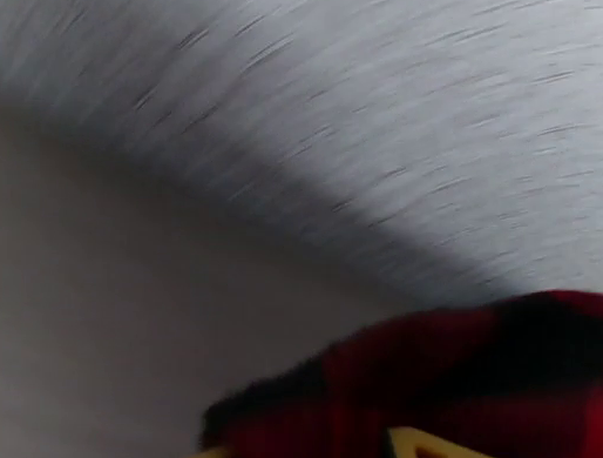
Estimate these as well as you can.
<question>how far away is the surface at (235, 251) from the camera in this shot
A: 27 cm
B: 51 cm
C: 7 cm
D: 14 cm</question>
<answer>B: 51 cm</answer>
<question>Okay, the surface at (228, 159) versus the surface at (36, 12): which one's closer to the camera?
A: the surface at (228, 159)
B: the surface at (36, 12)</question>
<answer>B: the surface at (36, 12)</answer>
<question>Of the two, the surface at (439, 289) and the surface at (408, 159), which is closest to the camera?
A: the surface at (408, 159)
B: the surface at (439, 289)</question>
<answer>A: the surface at (408, 159)</answer>
